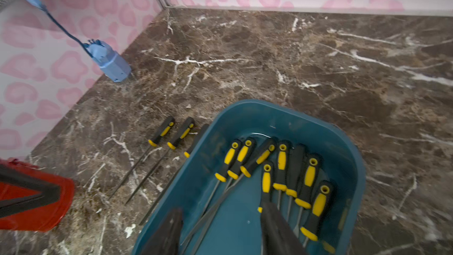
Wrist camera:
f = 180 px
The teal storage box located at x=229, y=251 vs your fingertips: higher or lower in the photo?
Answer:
lower
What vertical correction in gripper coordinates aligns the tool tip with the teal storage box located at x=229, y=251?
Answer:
143 millimetres down
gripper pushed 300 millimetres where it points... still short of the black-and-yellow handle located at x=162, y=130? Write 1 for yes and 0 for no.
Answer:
0
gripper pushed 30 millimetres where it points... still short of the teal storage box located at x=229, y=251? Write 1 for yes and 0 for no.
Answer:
1
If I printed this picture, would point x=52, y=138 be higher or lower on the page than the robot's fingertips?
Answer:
higher
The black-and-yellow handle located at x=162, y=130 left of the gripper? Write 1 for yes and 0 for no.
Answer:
1
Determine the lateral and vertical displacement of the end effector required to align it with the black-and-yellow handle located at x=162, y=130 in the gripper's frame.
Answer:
106 millimetres to the left, 80 millimetres down
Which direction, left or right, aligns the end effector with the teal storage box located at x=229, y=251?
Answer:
right
